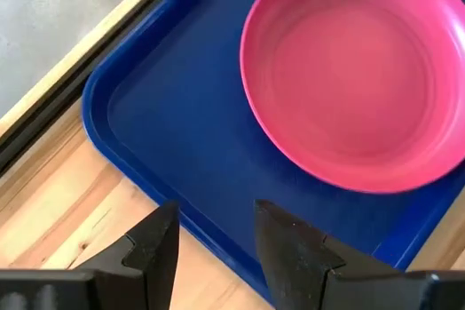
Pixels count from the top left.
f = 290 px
Would you say the tray at pixel column 172, row 128 is less than 0.39 metres from the gripper's fingertips? (Y/N)

Y.

